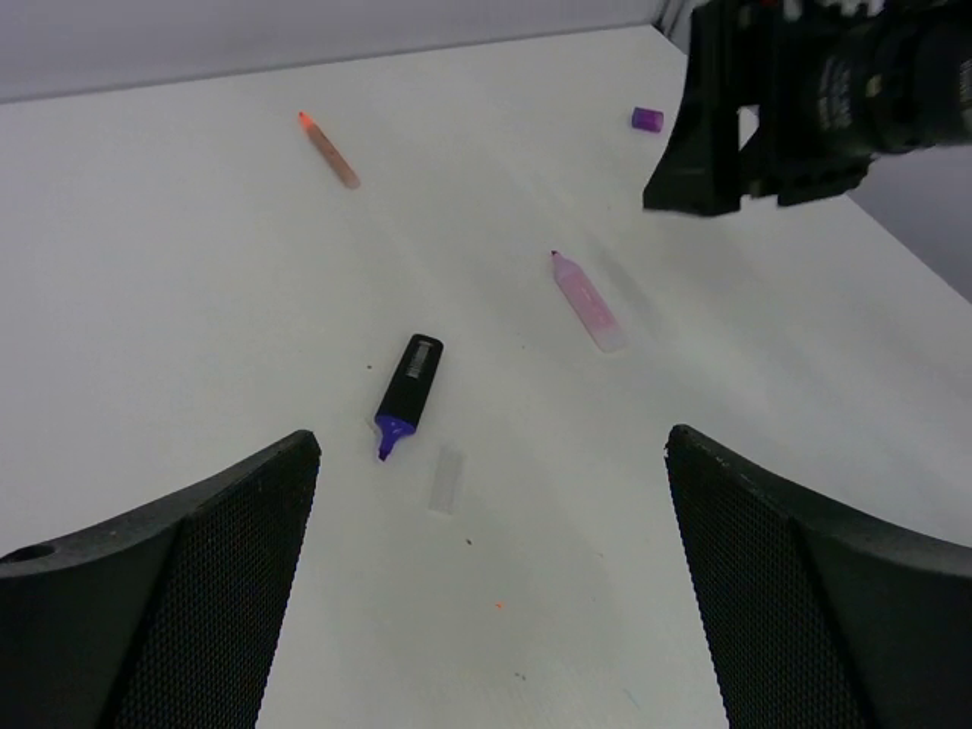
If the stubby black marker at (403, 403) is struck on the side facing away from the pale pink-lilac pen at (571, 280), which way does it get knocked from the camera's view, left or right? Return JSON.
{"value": "right"}
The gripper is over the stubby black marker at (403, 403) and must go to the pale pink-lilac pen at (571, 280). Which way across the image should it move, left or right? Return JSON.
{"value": "right"}
